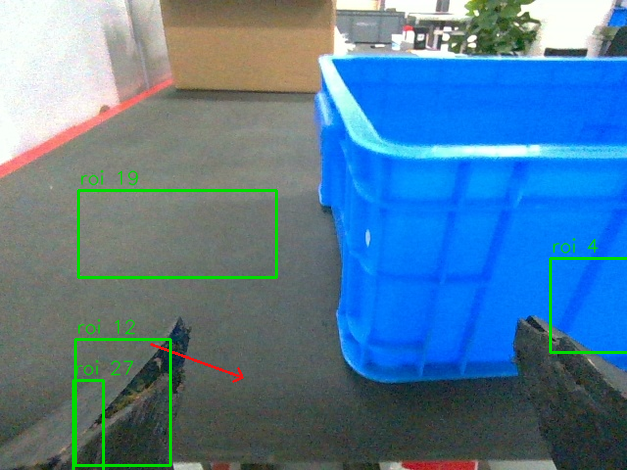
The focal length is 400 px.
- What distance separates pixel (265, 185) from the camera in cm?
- About 55.5 cm
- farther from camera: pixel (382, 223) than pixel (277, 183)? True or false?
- False
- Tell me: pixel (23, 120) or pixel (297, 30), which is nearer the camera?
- Pixel (23, 120)
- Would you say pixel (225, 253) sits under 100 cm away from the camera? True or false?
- True
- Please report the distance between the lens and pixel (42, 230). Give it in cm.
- About 44.2 cm
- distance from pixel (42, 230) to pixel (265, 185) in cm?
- About 26.8 cm
